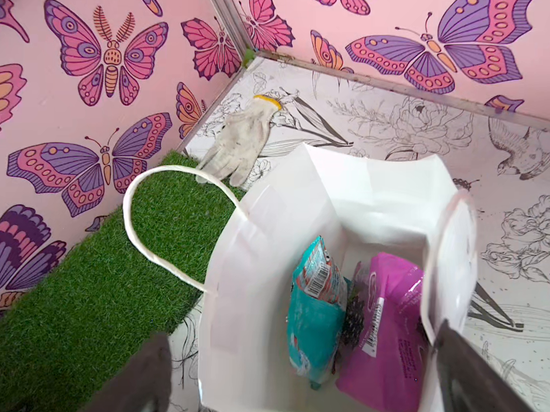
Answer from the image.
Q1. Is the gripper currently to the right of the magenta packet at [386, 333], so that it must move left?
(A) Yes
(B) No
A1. (B)

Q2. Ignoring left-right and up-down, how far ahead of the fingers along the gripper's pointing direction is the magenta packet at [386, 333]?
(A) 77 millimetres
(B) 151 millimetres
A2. (B)

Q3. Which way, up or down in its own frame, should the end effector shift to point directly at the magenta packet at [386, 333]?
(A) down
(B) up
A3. (A)

